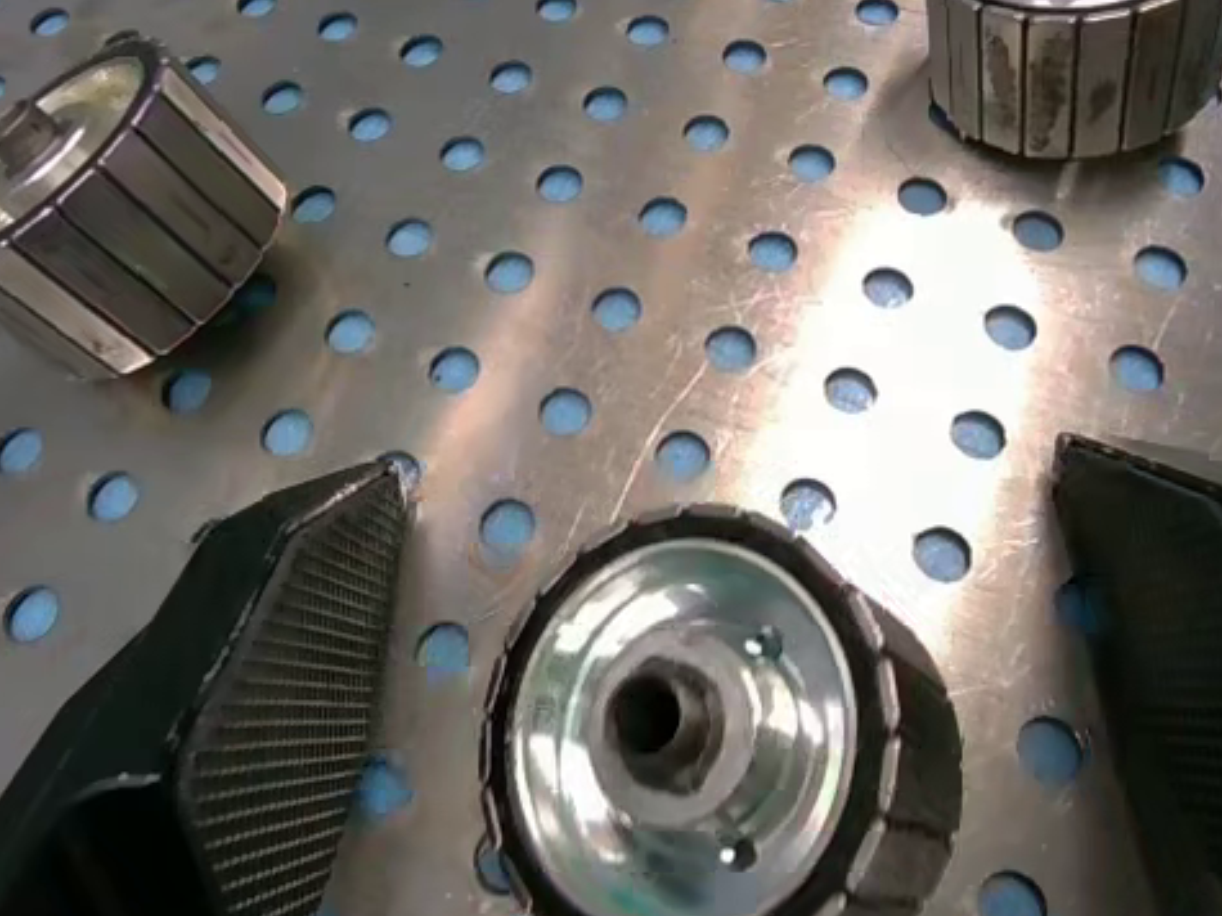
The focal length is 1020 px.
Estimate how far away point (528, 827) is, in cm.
8.2
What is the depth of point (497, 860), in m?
0.09
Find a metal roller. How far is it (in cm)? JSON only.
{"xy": [109, 209], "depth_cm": 11.4}
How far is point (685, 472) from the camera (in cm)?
11.4
